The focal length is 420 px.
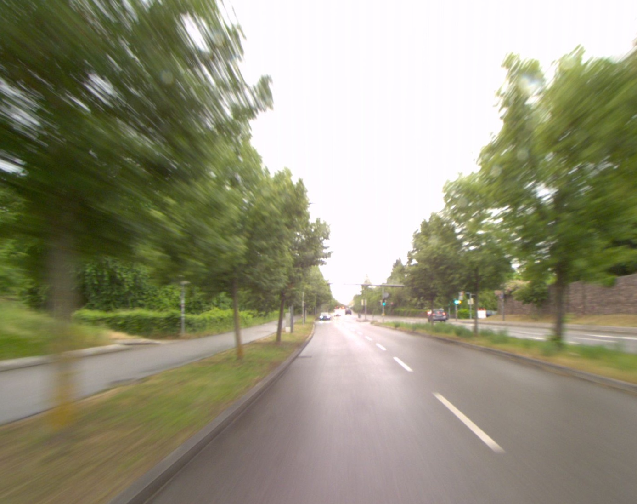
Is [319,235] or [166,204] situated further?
[319,235]

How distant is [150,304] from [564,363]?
33512 millimetres

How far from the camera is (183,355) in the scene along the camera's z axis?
49.1 ft

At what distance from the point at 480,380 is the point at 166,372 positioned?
7875 millimetres

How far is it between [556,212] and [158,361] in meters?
13.0

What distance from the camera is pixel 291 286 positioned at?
17.4 meters

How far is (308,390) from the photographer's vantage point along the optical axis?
8825 millimetres

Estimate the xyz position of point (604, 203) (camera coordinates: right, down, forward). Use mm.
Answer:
(7247, -1224, 10294)

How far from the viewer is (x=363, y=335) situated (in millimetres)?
26144

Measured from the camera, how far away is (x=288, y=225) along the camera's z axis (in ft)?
37.3

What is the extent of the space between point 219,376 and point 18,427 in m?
4.69

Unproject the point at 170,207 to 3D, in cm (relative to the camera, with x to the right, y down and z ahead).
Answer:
(-237, -68, 721)

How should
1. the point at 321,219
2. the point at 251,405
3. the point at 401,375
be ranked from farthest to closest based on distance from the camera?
the point at 321,219
the point at 401,375
the point at 251,405

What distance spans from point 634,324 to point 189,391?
93.3 ft

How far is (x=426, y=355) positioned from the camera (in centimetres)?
1416

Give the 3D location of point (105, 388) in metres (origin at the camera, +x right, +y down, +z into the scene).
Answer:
(-4.32, 2.82, 8.62)

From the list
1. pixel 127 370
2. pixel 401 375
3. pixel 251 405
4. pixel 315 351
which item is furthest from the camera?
pixel 315 351

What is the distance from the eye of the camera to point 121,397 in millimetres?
7760

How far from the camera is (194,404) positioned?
7.24 m

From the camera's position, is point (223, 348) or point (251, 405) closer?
point (251, 405)

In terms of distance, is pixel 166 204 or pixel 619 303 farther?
pixel 619 303

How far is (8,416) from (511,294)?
4749 cm

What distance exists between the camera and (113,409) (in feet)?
22.3
